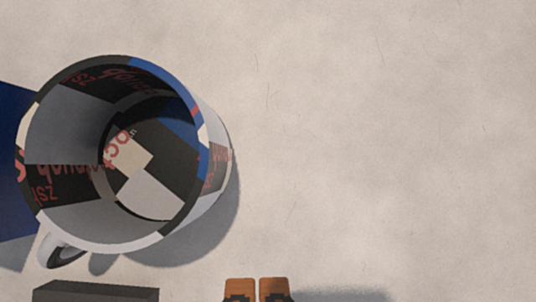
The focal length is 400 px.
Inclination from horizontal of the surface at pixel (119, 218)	89 deg
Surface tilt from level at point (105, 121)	88 deg
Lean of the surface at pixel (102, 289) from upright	0 deg
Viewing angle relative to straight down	4 deg
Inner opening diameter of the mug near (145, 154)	7.9 centimetres
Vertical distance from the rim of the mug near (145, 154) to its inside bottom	7.2 centimetres
